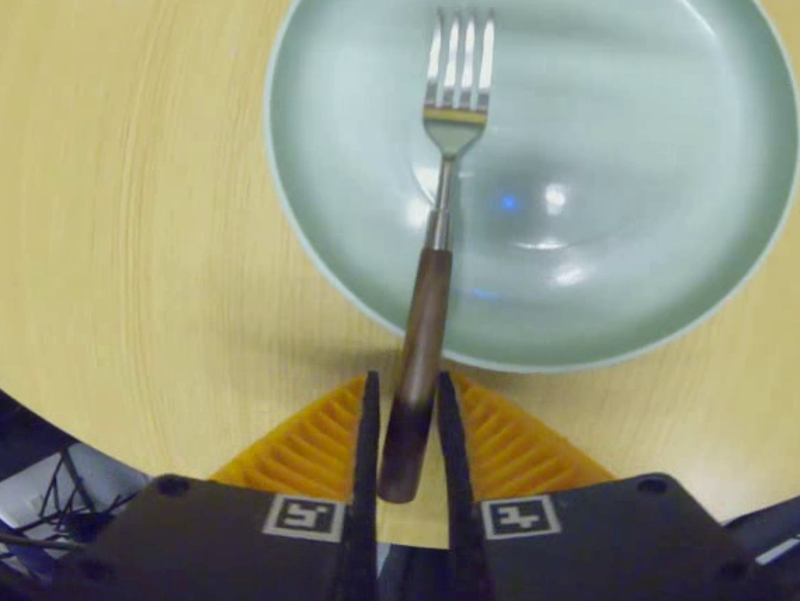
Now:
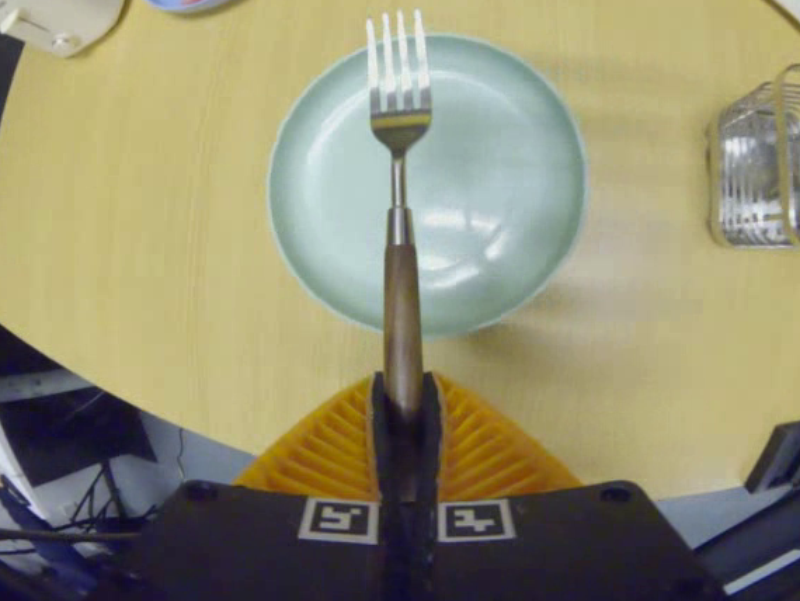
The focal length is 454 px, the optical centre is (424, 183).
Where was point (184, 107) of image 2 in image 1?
[132, 2]
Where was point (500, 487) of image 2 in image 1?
on the gripper
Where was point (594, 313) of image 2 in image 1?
[766, 313]
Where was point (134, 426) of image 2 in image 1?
hidden
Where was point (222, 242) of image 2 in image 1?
[176, 209]
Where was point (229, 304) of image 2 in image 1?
[190, 313]
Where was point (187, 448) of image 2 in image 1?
hidden
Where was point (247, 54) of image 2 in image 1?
out of view
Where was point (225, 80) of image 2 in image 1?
out of view
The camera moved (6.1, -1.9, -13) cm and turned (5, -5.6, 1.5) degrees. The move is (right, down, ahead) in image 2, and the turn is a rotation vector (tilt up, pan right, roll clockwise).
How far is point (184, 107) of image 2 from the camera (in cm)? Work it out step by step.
In image 1: (132, 2)
Lens distortion: too large to triangulate
Depth ≈ 35.3 cm
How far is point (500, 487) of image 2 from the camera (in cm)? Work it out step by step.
In image 1: it moves with the camera, so can't triangulate
Depth ≈ 7.8 cm
